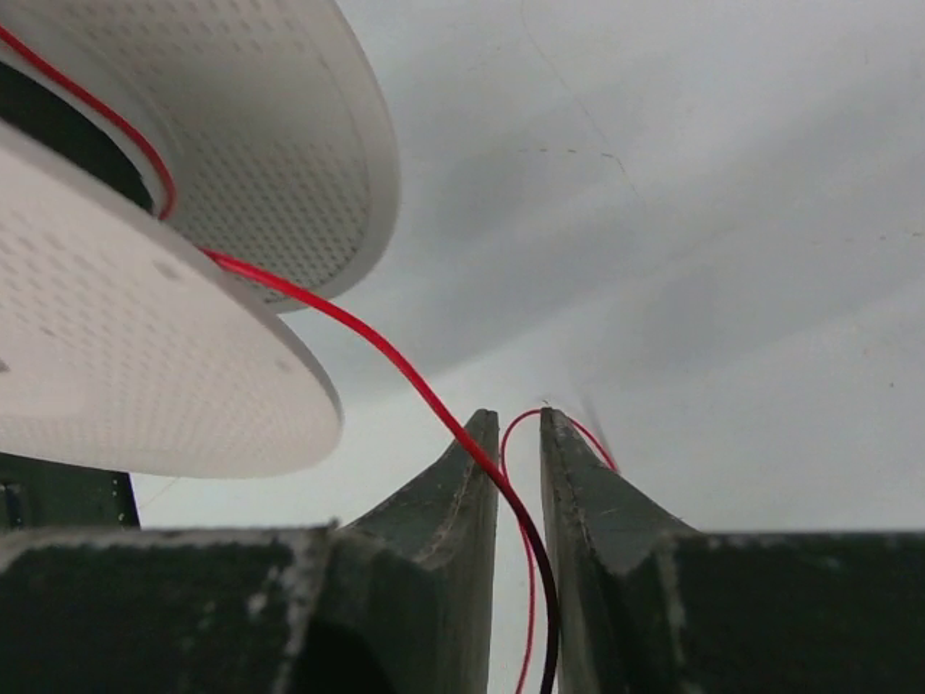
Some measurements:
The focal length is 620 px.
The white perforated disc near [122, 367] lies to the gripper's left.
